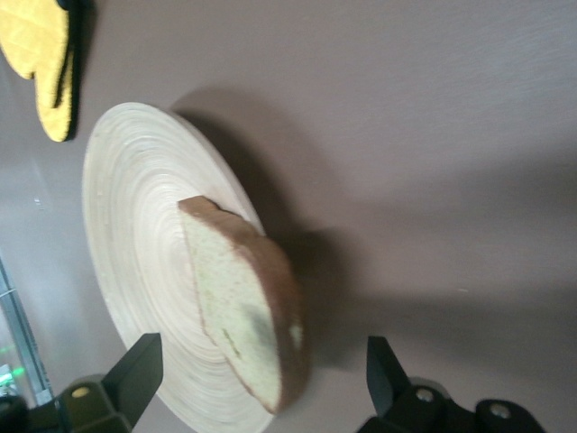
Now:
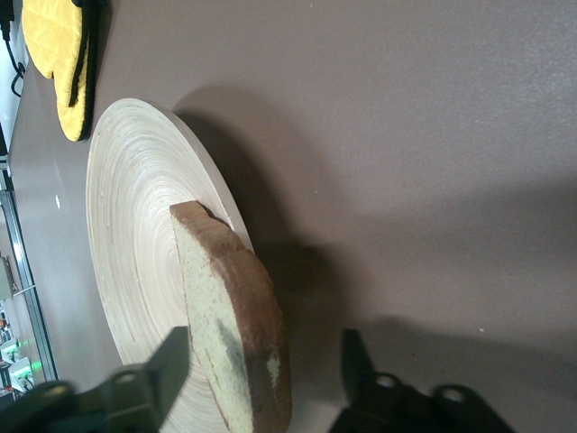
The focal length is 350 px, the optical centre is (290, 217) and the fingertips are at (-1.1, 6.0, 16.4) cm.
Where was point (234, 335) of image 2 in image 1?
[261, 309]
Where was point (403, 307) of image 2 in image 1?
[397, 277]
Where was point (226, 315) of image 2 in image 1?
[252, 293]
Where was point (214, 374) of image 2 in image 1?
[233, 349]
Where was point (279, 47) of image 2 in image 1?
[275, 53]
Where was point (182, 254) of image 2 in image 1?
[193, 246]
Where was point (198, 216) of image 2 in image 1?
[208, 209]
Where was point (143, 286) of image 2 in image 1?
[146, 279]
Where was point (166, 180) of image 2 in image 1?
[168, 178]
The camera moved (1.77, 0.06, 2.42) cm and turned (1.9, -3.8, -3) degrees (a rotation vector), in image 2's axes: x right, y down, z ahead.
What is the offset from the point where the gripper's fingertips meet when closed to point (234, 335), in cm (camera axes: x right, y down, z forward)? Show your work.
In image 1: (261, 309)
Lens distortion: small
With the camera's turn undone = (261, 309) rotated by (-1.9, 3.8, 3) degrees = (279, 320)
Parallax in x = 279 - 234 = 45 px
Pixels from centre = 279 - 290 = -11 px
Depth = (focal length × move right - pixels from centre × move ahead) / parallax = (350 × 1.77 - (-11) × 2.42) / 45 = (619.5 - (-26.62)) / 45 = 646.12 / 45 = 14.4 cm
Right of the camera = (x - centre x) × depth / focal length = (234 - 290) × 14.4 / 350 = -2.3 cm
Down from the camera = (y - centre y) × depth / focal length = (335 - 217) × 14.4 / 350 = 4.9 cm
From the fingertips = (right, down, depth) - fingertips = (-2.3, 4.9, 14.4) - (-1.1, 6.0, 16.4) = (-1.2, -1.1, -2.0) cm
Would the fingertips close on that exact spot? maybe
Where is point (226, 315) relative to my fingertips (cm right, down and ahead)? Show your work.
In image 1: (252, 293)
Lens distortion: small
With the camera's turn undone = (252, 293) rotated by (-1.9, 3.8, 3) degrees = (271, 303)
Parallax in x = 271 - 226 = 45 px
Pixels from centre = 271 - 290 = -19 px
Depth = (focal length × move right - pixels from centre × move ahead) / parallax = (350 × 1.77 - (-19) × 2.42) / 45 = (619.5 - (-45.98)) / 45 = 665.48 / 45 = 14.8 cm
Right of the camera = (x - centre x) × depth / focal length = (226 - 290) × 14.8 / 350 = -2.7 cm
Down from the camera = (y - centre y) × depth / focal length = (315 - 217) × 14.8 / 350 = 4.1 cm
From the fingertips = (right, down, depth) - fingertips = (-2.7, 4.1, 14.8) - (-1.1, 6.0, 16.4) = (-1.6, -1.9, -1.6) cm
Would the fingertips close on that exact spot? no
